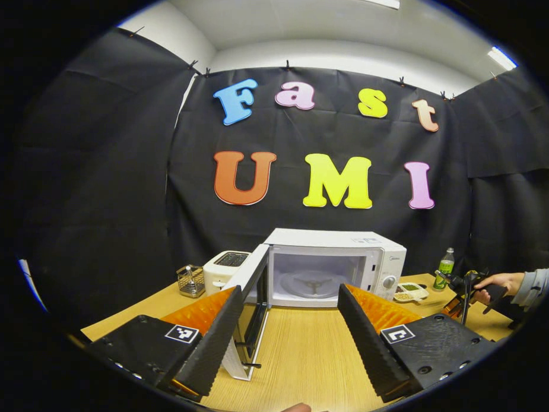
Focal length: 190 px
Question: Is the spot at column 379, row 264 set back farther from the camera than the spot at column 235, row 212?
A) No
B) Yes
Answer: A)

Question: Does the white toaster seen at column 224, row 268 lie beyond 37 cm of the camera?
A) Yes
B) No
Answer: A)

Question: The green bottle seen at column 444, row 268 is how far from the camera?
A) 43.7 cm
B) 78.8 cm
Answer: A)

